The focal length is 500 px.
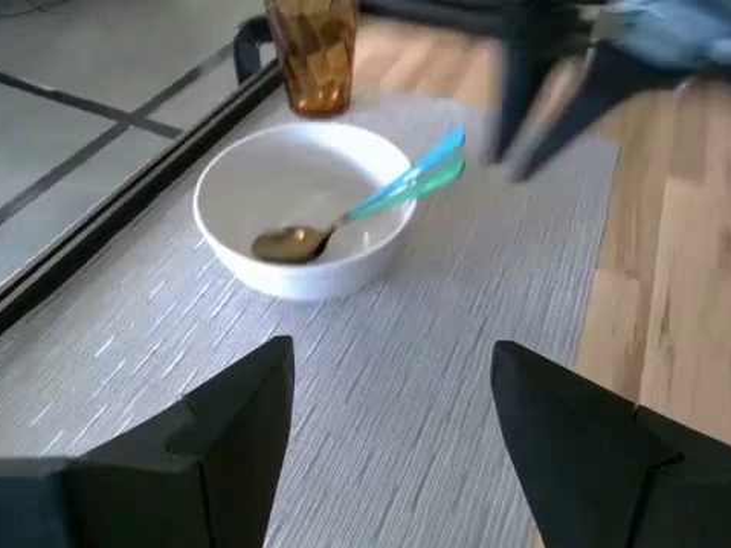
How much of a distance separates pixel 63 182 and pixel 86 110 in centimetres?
62.6

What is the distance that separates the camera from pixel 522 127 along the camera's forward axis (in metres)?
0.231

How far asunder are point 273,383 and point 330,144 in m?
0.351

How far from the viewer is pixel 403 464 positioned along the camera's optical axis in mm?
301

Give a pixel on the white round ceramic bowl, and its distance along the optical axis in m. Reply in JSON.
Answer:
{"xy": [307, 206], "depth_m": 0.431}

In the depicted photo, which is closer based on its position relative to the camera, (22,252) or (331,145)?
(331,145)

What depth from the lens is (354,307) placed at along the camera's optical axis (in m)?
0.383

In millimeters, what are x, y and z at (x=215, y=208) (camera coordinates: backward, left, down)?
(-361, 110, -48)

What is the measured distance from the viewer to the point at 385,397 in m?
0.332

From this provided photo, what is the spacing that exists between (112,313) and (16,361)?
0.070 m

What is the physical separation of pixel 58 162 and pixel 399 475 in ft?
8.233

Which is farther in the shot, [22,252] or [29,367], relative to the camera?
[22,252]

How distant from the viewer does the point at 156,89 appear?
8.907ft

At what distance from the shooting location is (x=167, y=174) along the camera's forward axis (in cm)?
47.9

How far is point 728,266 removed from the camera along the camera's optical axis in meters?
0.413

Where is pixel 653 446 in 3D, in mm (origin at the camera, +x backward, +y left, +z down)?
(-62, -36, 22)

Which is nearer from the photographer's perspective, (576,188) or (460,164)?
(460,164)

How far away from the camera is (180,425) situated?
0.065 m
